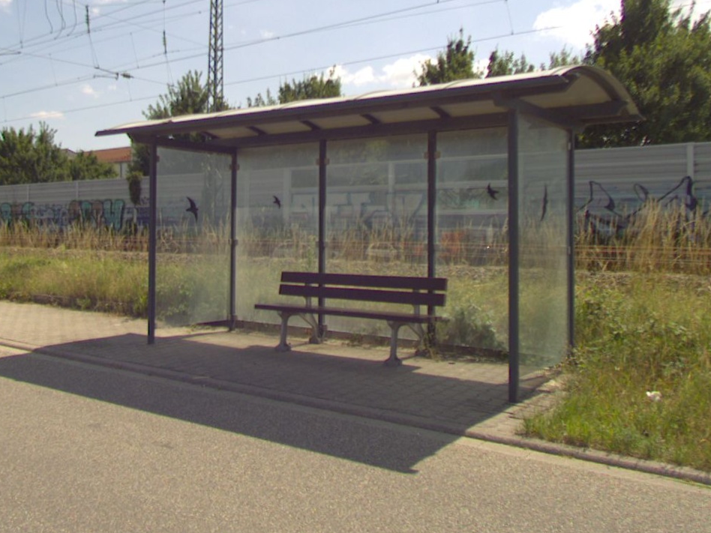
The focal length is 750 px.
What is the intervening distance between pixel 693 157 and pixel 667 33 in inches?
228

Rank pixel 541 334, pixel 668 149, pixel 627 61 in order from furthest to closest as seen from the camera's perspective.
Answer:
1. pixel 627 61
2. pixel 668 149
3. pixel 541 334

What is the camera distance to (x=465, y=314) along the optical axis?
316 inches

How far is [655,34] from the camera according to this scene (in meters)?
27.9

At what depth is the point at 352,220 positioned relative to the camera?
3049 cm

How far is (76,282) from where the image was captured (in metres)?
11.5

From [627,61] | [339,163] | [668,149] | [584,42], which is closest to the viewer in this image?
[339,163]

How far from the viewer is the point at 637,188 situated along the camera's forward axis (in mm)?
24890

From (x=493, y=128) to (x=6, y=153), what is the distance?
51117 mm

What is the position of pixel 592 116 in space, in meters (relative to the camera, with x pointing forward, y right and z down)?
(7.45, 2.18, -1.38)

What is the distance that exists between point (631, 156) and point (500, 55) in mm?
7920

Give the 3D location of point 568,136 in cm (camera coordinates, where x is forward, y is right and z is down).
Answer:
(709, 187, -114)

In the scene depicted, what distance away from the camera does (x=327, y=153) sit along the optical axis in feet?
27.9

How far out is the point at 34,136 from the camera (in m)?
52.2

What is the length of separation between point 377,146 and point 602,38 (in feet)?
75.0

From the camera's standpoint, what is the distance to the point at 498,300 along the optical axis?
826cm

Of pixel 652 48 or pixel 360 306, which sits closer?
pixel 360 306

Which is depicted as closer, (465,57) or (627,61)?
(627,61)

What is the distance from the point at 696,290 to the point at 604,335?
1.48 metres

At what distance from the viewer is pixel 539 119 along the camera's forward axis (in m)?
7.54

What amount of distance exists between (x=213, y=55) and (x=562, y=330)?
91.4 ft

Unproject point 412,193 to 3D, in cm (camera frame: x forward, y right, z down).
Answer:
(2909, 208, -270)
